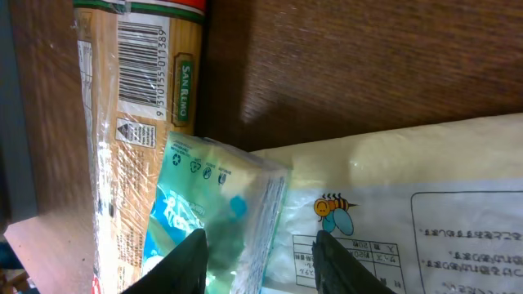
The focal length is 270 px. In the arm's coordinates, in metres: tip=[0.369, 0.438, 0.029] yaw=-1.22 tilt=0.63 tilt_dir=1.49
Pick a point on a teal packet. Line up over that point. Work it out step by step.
Teal packet: pixel (205, 220)
Where the gripper would land: (258, 243)
Gap right in the image ≈ -0.015 m
Gap up in the image ≈ 0.010 m
Image right, in the arm's axes = (cos(yaw), sin(yaw)) = (cos(-1.22), sin(-1.22)) = (0.344, -0.939)
Image up, in the arm's axes = (-sin(yaw), cos(yaw)) = (0.939, 0.344)
Move = gap right × image right + gap up × image up = -0.015 × (0.344, -0.939) + 0.010 × (0.939, 0.344) = (0.004, 0.018) m
Goal = tip + move = (0.369, 0.438) + (0.004, 0.018) = (0.373, 0.456) m
Distance to move = √(0.004² + 0.018²) = 0.018 m
Already lined up (within 0.02 m)? 0.018 < 0.02, so yes
